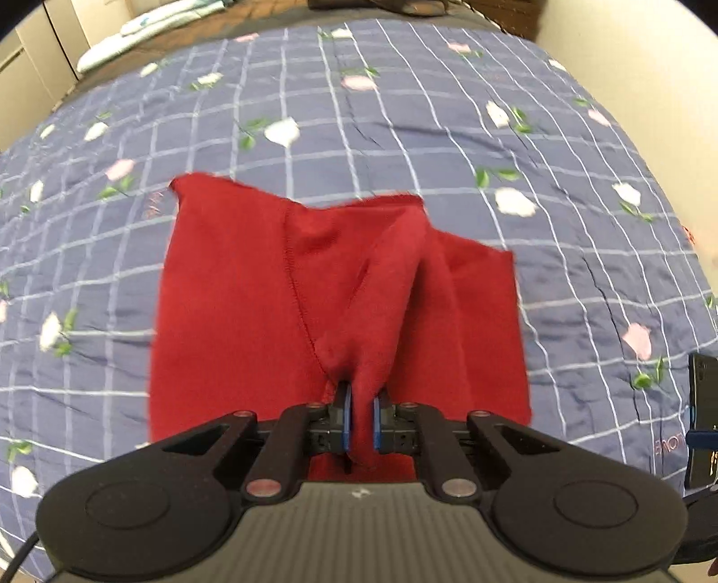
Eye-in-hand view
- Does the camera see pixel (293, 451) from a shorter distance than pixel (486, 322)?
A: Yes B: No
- A
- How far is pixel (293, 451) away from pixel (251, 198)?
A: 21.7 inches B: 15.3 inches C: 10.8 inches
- C
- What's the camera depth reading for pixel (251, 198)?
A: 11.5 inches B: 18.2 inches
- A
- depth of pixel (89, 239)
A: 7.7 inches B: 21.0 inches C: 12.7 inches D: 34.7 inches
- C
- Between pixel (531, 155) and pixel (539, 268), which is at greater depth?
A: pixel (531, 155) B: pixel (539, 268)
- A
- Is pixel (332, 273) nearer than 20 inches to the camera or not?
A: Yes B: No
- A
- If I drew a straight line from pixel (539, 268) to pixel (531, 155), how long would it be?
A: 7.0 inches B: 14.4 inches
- A
